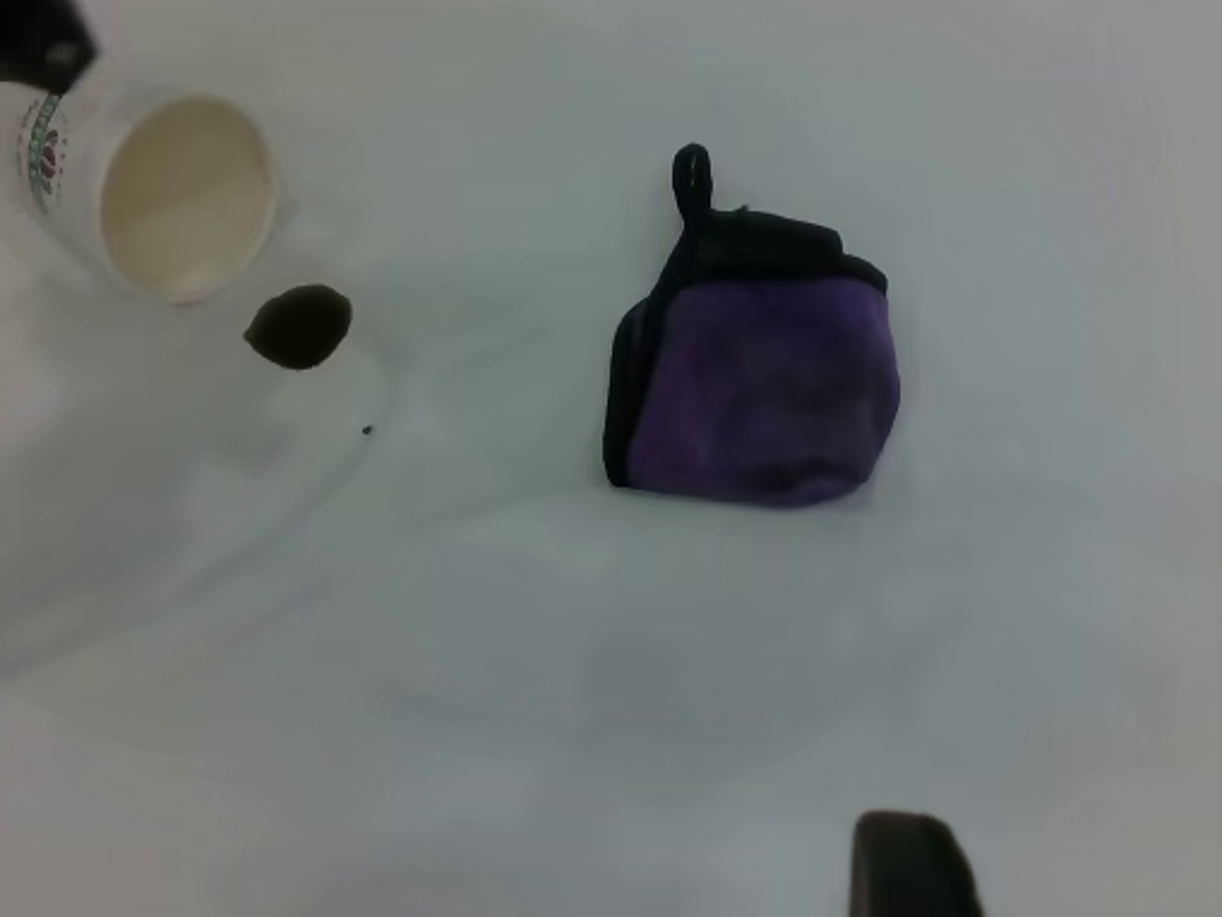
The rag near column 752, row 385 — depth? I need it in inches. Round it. 22 in
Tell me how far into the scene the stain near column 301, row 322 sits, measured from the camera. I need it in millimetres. 619 mm
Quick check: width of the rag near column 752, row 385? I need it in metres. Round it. 0.11 m
